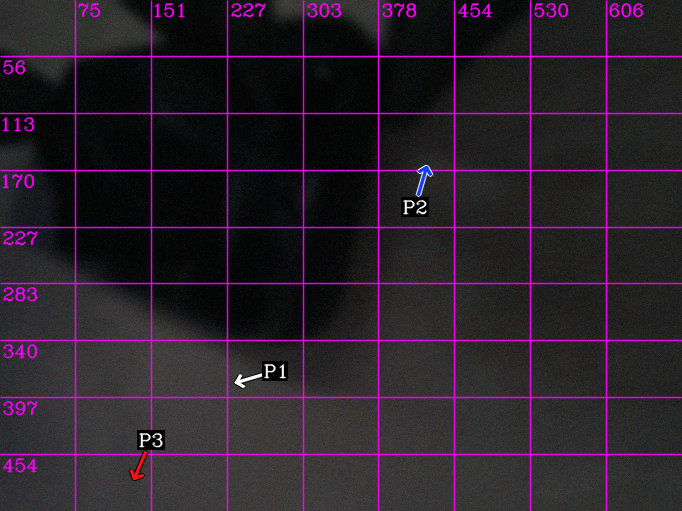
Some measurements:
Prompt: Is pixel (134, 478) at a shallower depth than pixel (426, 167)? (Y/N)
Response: N.

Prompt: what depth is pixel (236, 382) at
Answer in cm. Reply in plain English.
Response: Pixel (236, 382) sits about 11.6 centimeters away.

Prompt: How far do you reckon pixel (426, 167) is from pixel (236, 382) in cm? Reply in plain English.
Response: Best guess: 7.5 centimeters.

